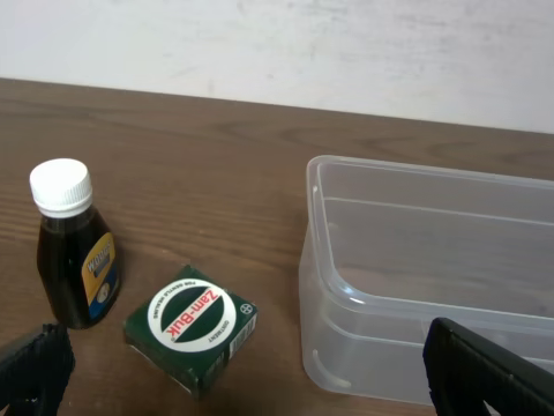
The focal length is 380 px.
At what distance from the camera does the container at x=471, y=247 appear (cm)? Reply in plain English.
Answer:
From the lens, the container at x=471, y=247 is about 31.5 cm away.
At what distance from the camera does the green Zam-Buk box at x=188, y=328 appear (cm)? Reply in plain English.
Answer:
From the lens, the green Zam-Buk box at x=188, y=328 is about 23.1 cm away.
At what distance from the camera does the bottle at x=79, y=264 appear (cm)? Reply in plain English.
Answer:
From the lens, the bottle at x=79, y=264 is about 22.0 cm away.
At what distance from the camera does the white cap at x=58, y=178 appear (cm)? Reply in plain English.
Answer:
From the lens, the white cap at x=58, y=178 is about 20.1 cm away.
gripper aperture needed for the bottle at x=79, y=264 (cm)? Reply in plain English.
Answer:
The estimated width of the bottle at x=79, y=264 is 4.3 cm.
